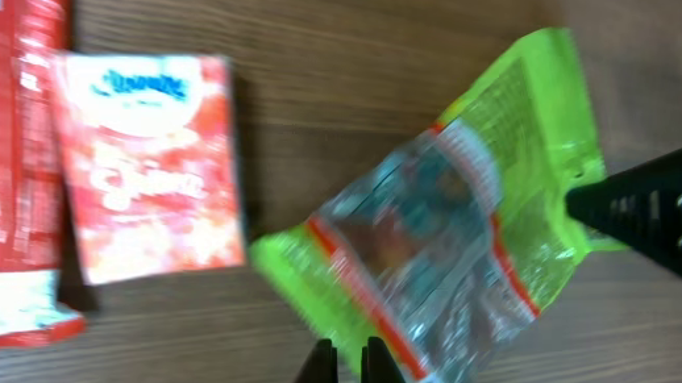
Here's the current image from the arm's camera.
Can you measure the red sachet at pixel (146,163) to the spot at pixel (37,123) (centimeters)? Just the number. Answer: 3.9
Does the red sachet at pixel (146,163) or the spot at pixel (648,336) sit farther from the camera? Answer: spot at pixel (648,336)
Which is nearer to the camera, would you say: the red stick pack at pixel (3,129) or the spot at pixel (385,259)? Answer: red stick pack at pixel (3,129)
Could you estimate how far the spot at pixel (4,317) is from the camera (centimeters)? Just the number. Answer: 14.5
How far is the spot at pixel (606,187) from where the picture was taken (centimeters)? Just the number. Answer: 19.0
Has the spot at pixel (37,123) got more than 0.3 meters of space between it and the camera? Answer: no
